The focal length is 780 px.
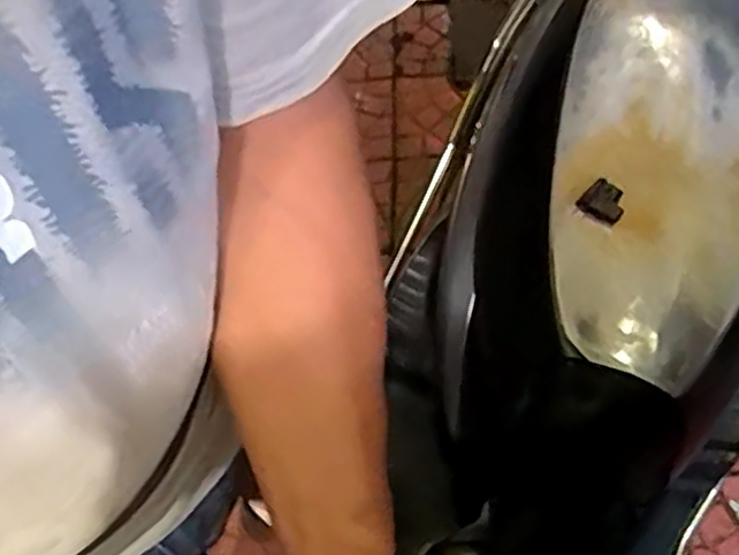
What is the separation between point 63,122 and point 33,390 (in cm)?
9.3

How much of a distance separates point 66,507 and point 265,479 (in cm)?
8.5

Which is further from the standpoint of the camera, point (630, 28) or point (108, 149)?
point (630, 28)

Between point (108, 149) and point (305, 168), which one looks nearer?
point (108, 149)

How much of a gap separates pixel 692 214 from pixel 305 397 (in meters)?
0.49

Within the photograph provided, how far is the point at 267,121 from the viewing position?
0.38 meters

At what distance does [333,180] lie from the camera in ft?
1.25

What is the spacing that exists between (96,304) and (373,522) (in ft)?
0.52

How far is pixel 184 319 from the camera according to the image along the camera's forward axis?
0.36 metres

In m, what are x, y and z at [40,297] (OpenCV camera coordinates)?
(-0.108, 0.008, 0.285)

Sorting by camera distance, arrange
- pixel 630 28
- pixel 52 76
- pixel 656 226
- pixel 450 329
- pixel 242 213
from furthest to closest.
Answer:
pixel 450 329 > pixel 630 28 > pixel 656 226 > pixel 242 213 > pixel 52 76

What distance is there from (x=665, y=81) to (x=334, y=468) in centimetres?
57.0

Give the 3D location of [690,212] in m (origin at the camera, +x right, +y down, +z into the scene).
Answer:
(0.307, -0.063, 0.716)

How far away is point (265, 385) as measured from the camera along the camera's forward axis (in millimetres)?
381

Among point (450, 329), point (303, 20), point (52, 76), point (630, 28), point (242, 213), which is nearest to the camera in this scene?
point (52, 76)

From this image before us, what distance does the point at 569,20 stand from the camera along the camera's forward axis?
33.94 inches

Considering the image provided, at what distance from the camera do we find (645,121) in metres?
0.75

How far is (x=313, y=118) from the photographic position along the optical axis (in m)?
0.38

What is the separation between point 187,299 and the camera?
36.1 cm

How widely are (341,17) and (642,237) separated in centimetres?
44.2

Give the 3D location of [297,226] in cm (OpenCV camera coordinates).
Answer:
(-3.1, -2.3, 37.7)

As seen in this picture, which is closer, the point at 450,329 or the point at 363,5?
the point at 363,5

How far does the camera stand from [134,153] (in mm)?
295
